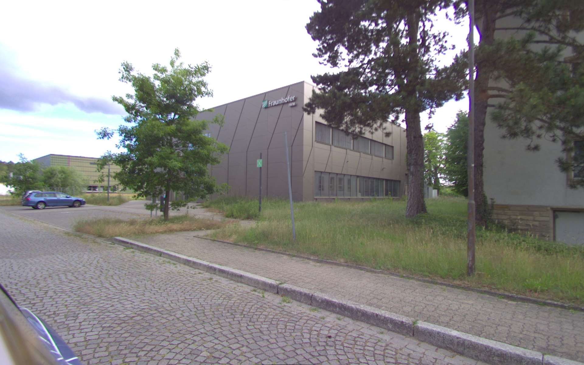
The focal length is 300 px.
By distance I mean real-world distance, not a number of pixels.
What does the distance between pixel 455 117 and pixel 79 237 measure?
52347mm

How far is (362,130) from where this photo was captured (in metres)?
10.8

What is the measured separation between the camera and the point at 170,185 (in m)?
12.4

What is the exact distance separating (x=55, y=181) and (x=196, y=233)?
7187cm

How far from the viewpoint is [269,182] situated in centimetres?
2605

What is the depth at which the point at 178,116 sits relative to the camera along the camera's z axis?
13.9m

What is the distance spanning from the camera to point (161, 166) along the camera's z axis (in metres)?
11.4

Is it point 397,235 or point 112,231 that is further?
point 112,231

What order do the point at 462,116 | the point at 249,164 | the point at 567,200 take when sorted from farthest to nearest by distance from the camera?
the point at 462,116, the point at 249,164, the point at 567,200

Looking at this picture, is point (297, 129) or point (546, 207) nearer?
point (546, 207)

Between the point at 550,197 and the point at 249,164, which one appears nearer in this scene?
the point at 550,197

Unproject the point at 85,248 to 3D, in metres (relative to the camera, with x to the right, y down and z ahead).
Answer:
(-5.32, 1.73, 8.00)

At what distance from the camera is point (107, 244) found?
9.02 metres

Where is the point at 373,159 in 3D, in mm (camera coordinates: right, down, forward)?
(9304, -2298, 32967)

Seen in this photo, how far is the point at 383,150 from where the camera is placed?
117 ft

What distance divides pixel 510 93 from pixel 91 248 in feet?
36.2

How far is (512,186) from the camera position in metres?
14.9

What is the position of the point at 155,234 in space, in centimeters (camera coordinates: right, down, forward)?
(-442, 170, 1013)

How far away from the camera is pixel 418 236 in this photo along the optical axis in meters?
7.91

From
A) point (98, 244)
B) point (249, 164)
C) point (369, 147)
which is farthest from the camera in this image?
point (369, 147)

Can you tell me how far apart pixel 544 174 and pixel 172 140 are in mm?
16798

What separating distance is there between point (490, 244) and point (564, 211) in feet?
34.7

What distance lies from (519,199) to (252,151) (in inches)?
772
